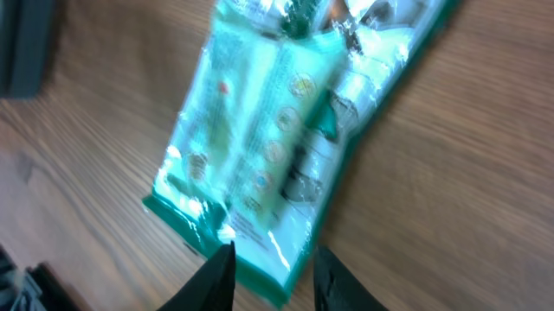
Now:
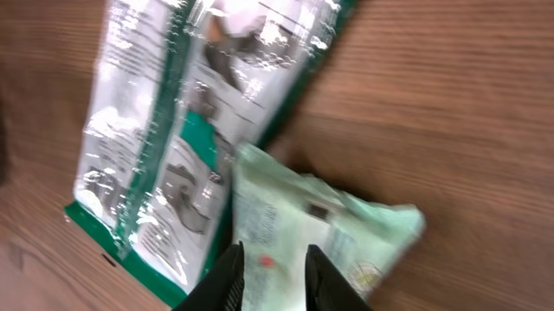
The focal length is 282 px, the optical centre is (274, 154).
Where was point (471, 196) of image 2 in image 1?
[483, 212]
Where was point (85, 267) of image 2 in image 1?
[99, 194]
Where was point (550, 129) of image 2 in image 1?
out of view
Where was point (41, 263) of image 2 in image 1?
[51, 180]
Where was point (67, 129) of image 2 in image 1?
[129, 64]
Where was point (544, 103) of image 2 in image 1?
out of view
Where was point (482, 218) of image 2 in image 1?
[487, 231]
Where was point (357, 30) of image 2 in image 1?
[435, 60]
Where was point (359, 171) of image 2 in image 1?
[399, 170]
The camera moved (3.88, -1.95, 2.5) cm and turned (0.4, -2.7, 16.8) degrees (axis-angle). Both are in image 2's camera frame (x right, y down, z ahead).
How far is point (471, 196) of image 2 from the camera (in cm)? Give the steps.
Same point in image 1: (483, 212)
Lens distortion: small
With the camera's turn undone = (483, 212) rotated by (-0.4, 2.7, -16.8) degrees = (513, 149)
Disparity in y = 149 − 196 = -47 px
Pixels from centre = 149 − 154 = -5 px
Depth = (focal length × move down − pixels from centre × move ahead) ÷ disparity = (282 × (-1.95) − (-5) × 2.5) ÷ (-47) = (-549.9 − (-12.5)) ÷ (-47) = -537.4 ÷ (-47) = 11.4 cm
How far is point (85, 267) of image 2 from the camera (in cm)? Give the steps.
Same point in image 1: (99, 194)
Lens distortion: small
With the camera's turn undone = (99, 194) rotated by (-0.4, 2.7, -16.8) degrees = (135, 241)
Disparity in x = 135 − 85 = 50 px
Pixels from centre = 135 − 274 = -139 px
Depth = (focal length × move right − pixels from centre × move ahead) ÷ disparity = (282 × 3.88 − (-139) × 2.5) ÷ 50 = (1094.16 − (-347.5)) ÷ 50 = 1441.66 ÷ 50 = 28.8 cm
